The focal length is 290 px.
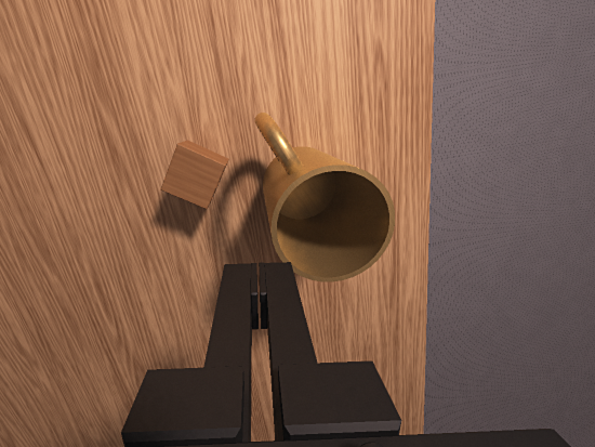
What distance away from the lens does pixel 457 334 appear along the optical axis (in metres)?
1.49

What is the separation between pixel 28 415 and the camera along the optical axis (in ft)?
0.96

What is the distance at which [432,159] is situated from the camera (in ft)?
3.81

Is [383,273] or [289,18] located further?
[383,273]

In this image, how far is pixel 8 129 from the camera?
0.20 metres

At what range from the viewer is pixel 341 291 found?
0.30 m

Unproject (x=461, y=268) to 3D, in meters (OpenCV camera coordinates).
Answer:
(0.700, 0.196, 1.358)

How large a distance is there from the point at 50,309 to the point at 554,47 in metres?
1.56

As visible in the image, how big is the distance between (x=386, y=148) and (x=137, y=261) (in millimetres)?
247

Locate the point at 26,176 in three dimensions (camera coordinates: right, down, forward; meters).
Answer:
(-0.229, -0.039, 0.212)

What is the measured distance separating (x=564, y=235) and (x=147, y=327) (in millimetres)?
1680

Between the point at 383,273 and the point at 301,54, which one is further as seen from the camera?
the point at 383,273

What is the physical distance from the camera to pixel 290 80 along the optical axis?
22.3 cm

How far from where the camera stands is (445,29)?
3.305 feet

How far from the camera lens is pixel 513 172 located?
1.23 m

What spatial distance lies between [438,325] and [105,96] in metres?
1.59
